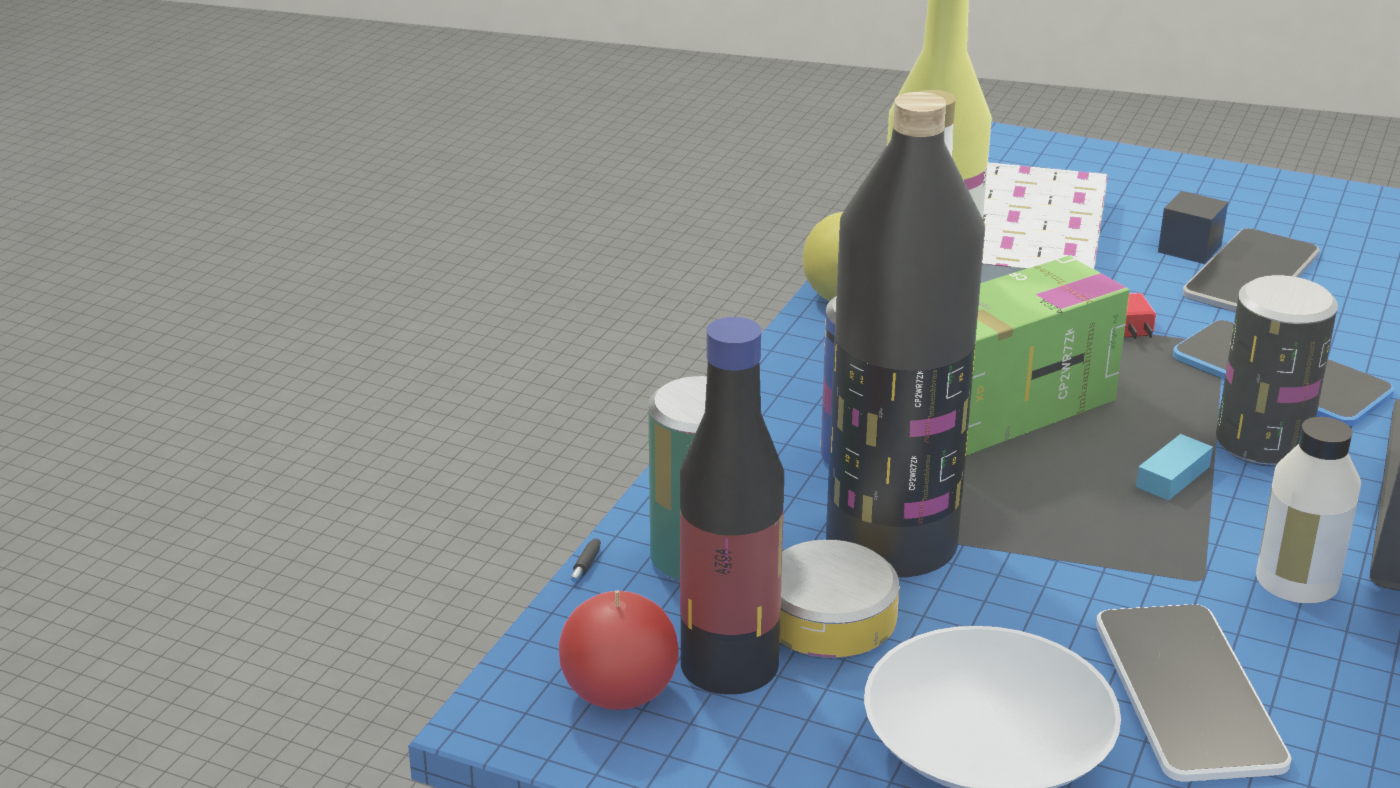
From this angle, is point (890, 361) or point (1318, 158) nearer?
point (890, 361)

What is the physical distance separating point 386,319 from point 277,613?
0.722 meters

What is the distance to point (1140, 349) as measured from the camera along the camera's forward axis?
1504 millimetres

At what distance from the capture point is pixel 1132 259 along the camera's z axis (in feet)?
5.378

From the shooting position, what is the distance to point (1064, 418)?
1.412m

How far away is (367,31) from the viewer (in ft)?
12.887

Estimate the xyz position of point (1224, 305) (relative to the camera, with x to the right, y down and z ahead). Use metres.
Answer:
(0.426, -0.072, 1.558)

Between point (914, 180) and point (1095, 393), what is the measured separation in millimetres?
362

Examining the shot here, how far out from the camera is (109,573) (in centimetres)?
231.2

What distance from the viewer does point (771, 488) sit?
3.542 feet

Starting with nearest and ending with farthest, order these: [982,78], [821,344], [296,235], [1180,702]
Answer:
[1180,702], [821,344], [296,235], [982,78]

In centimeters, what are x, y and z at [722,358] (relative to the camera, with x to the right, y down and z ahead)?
(1.2, -1.9, 104.3)

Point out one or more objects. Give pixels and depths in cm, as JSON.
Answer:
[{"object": "plug", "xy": [586, 559], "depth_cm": 124.5}, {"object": "block", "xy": [1174, 467], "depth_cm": 132.6}]

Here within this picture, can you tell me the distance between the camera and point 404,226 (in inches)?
123.63

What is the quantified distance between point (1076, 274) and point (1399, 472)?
341 mm

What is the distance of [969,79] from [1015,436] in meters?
0.262

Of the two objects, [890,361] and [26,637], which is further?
[26,637]

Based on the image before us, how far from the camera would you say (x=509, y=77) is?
3710 mm
